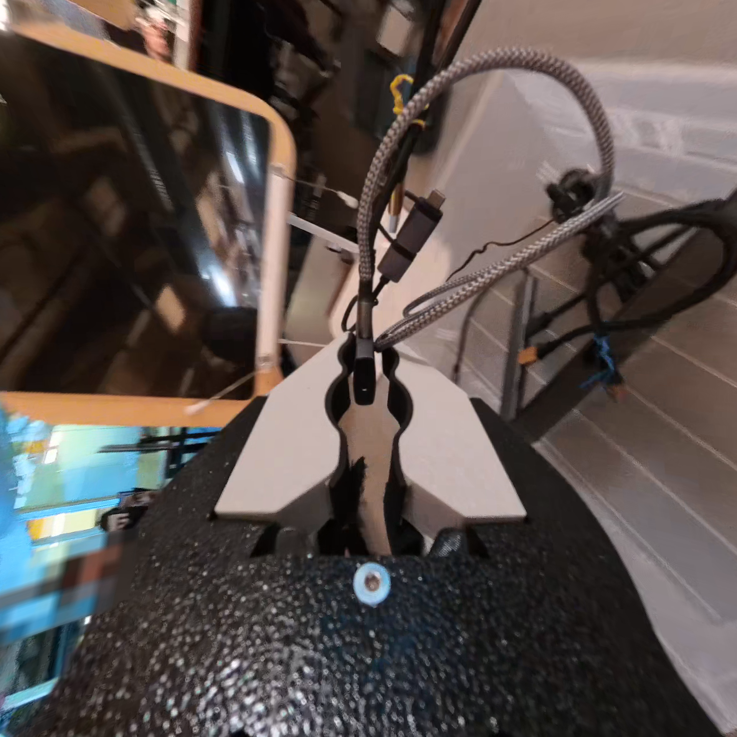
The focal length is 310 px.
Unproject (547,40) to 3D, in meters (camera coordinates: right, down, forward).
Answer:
(0.154, -0.284, 0.267)

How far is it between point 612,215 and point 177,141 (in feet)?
1.214

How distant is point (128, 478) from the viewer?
13.527 feet

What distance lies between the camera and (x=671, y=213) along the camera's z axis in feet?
0.497

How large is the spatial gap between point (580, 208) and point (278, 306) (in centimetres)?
26.9

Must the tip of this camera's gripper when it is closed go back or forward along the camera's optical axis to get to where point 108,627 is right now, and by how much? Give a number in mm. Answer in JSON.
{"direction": "back", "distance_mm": 104}

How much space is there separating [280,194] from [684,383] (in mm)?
357

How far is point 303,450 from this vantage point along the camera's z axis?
77mm

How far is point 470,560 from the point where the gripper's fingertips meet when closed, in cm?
11.2

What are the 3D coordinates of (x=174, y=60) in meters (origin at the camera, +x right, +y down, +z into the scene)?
(-0.789, -1.256, 1.260)

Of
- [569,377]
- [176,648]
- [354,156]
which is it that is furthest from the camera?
[354,156]

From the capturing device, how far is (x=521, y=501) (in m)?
0.066

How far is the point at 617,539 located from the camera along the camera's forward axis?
21.3 centimetres

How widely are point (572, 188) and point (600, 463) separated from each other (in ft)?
0.656

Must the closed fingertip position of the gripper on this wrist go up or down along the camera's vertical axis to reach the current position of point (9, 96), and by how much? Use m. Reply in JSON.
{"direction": "up", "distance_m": 0.205}

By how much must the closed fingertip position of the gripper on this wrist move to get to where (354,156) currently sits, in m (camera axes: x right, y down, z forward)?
(-0.023, -0.317, 0.332)

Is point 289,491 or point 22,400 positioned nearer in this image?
point 289,491

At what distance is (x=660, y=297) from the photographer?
0.152 meters

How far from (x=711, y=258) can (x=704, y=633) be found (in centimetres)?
21.1

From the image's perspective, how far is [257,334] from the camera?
1.073ft

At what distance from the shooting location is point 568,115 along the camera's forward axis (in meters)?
0.209

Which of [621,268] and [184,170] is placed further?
[184,170]

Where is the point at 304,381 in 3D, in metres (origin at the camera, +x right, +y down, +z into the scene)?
(-0.021, 0.004, 0.101)

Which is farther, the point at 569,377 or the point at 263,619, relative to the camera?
the point at 569,377

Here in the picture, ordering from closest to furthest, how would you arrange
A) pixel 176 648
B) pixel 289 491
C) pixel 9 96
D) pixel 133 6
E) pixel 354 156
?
pixel 176 648 < pixel 289 491 < pixel 9 96 < pixel 354 156 < pixel 133 6

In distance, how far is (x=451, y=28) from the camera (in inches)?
13.83

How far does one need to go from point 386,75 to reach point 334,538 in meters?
0.587
